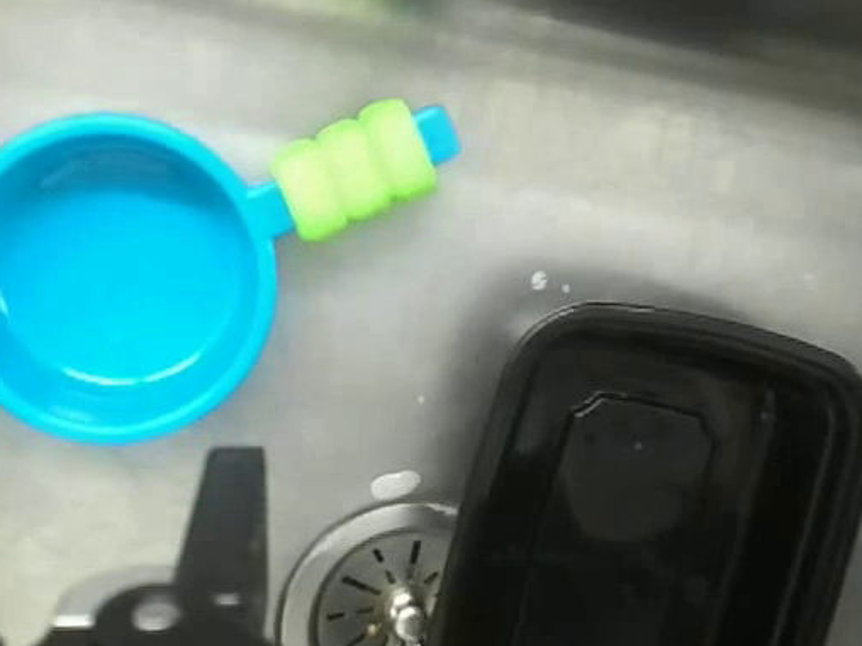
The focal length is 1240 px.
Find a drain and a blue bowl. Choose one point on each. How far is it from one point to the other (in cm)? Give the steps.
Drain: at (357, 606), depth ≈ 52.5 cm
Blue bowl: at (107, 263), depth ≈ 47.3 cm
Offset in the image plane ≈ 17.0 cm
Depth offset = 52.5 - 47.3 = 5.2 cm
Straight-line distance = √(offset in the image plane² + depth offset²) = √(17.0² + 5.2²) = 17.8 cm
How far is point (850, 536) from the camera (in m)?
0.490
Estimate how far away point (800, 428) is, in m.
0.508
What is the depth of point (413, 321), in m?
0.501
